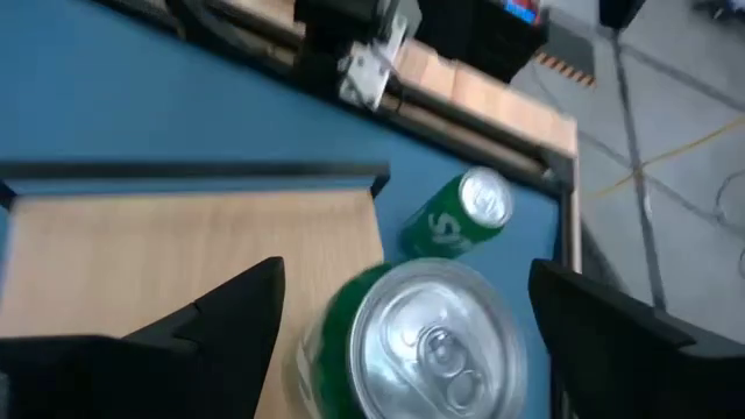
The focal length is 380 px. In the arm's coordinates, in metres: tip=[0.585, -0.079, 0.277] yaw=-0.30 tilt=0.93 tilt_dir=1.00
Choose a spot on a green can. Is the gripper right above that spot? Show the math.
Green can: pixel (420, 342)
Going straight down, the gripper lands at: (409, 277)
Offset right in the image ≈ 0.003 m
Offset up in the image ≈ -0.018 m
Image right, in the arm's axes = (cos(yaw), sin(yaw)) = (cos(-0.30), sin(-0.30)) = (0.955, -0.296)
Image up, in the arm's axes = (-sin(yaw), cos(yaw)) = (0.296, 0.955)
Move = offset right × image right + offset up × image up = 0.003 × (0.955, -0.296) + (-0.018) × (0.296, 0.955) = (-0.002, -0.018) m
New position = tip + move = (0.585, -0.079) + (-0.002, -0.018) = (0.583, -0.097) m
Distance to move = √((-0.002)² + (-0.018)²) = 0.018 m
Lined up (within 0.02 m)? 0.018 < 0.02, so yes
